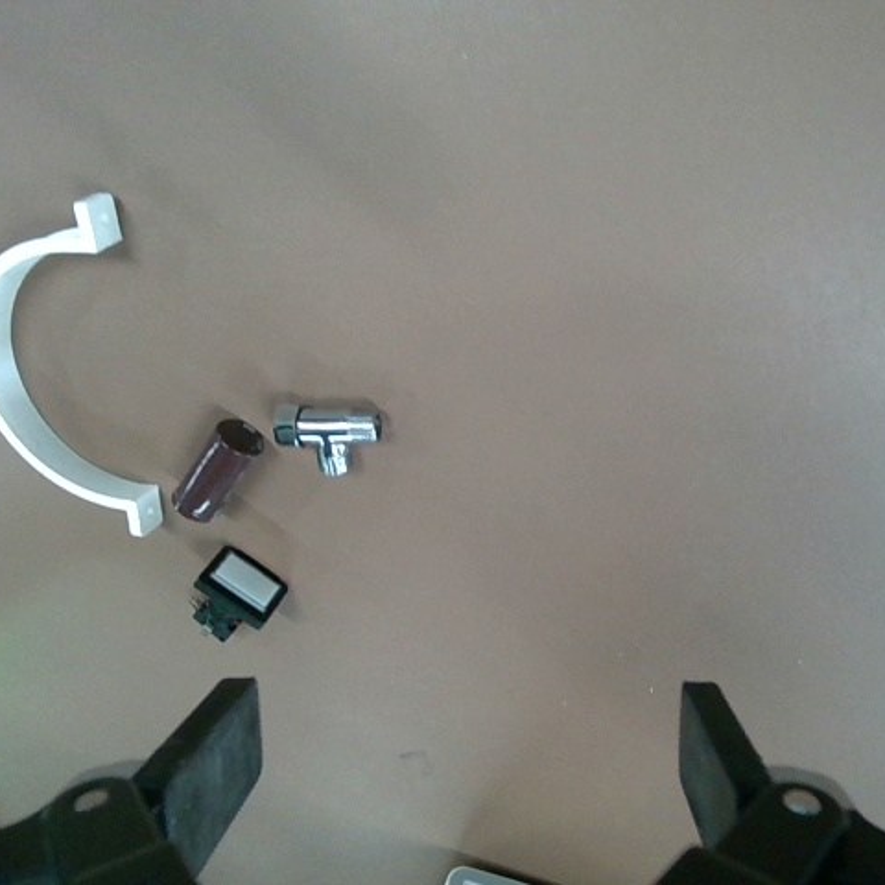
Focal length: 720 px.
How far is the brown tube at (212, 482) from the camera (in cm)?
43.2
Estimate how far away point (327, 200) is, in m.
0.37
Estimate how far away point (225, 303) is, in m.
0.40
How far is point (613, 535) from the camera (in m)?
0.43
